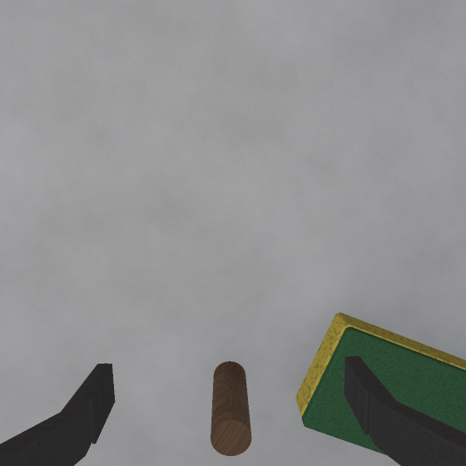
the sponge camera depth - 20.7 cm
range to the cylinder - 18.9 cm
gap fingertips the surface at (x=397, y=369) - 11.4 cm
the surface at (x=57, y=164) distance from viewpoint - 20.8 cm
